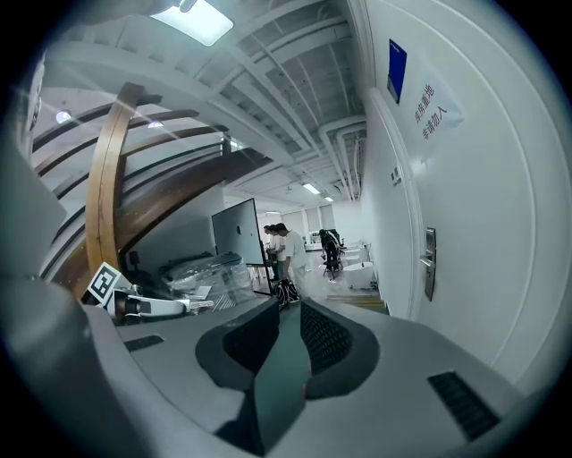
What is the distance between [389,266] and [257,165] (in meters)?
2.473

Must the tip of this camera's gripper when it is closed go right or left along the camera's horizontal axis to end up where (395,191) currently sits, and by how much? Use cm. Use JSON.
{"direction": "right", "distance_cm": 81.7}

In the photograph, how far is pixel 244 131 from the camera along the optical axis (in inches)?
49.42

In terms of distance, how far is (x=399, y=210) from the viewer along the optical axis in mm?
818

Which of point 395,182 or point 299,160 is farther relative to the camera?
point 299,160

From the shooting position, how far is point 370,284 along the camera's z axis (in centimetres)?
259.6

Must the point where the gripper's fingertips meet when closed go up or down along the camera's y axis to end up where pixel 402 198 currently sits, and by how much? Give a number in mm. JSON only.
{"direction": "up", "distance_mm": 263}

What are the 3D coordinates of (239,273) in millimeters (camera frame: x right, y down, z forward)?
(-451, 397, 1157)

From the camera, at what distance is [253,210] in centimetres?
174.3

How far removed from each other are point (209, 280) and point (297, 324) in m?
1.335

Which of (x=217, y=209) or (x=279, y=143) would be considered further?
(x=217, y=209)

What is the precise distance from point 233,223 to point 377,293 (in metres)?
2.941

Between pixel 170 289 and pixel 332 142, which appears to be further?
pixel 332 142

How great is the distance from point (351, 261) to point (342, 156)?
2830mm

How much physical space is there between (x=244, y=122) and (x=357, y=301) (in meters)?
3.018

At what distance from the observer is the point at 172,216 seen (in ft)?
5.667

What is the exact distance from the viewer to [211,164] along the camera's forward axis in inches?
40.76

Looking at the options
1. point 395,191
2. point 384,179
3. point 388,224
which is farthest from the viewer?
point 388,224

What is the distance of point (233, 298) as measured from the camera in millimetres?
1013

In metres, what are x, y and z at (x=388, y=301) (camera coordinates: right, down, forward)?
(1.297, 0.939, 1.393)

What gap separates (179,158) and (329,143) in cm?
251.3

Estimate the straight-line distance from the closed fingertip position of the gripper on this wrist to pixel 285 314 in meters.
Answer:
2.122

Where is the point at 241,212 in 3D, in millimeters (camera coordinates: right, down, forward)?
(-673, -249, 1869)

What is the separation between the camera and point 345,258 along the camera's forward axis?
3.810 m

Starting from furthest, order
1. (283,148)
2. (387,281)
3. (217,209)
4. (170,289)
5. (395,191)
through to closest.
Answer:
1. (217,209)
2. (283,148)
3. (387,281)
4. (395,191)
5. (170,289)

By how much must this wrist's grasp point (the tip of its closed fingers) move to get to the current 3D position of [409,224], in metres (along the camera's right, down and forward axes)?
(0.749, -0.088, 0.555)

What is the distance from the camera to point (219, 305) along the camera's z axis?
2.957ft
